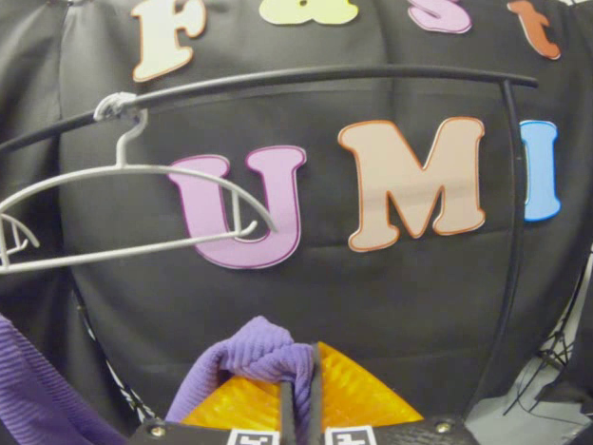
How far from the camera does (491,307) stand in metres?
0.68

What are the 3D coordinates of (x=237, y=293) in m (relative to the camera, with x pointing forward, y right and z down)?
(0.682, -0.138, 0.188)

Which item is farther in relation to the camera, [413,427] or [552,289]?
[552,289]

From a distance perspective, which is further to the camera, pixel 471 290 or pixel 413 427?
pixel 471 290

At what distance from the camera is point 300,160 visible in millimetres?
622

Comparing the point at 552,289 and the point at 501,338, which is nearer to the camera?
the point at 501,338

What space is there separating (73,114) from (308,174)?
619 millimetres

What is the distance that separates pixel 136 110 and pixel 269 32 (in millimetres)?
496

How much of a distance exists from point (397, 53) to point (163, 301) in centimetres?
87.0

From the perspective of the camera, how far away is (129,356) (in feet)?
2.12

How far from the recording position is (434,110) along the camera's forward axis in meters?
0.59

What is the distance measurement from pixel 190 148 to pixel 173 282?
14.00 inches

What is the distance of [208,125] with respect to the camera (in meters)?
0.63

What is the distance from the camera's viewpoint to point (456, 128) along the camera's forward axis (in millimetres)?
584

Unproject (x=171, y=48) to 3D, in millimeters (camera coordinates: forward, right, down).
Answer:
(589, -310, -489)

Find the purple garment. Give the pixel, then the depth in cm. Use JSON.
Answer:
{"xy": [258, 355], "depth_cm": 11.3}

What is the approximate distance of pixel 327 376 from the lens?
10.8cm

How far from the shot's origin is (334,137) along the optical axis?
60.9 cm
